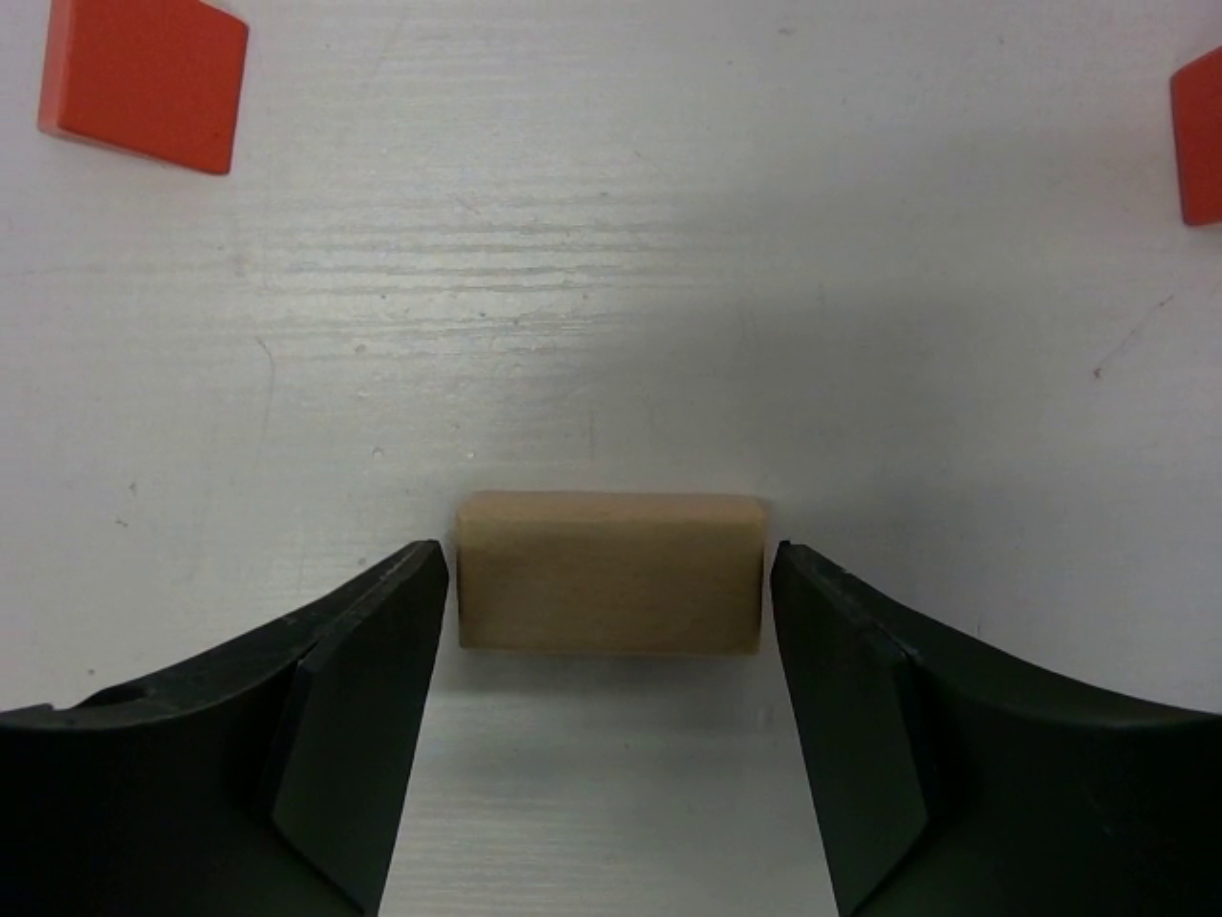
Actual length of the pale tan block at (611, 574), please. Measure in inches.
2.3 in
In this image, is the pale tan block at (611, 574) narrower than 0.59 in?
No
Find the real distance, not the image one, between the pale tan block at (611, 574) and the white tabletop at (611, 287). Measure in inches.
2.2 in
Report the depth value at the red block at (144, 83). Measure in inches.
5.4 in
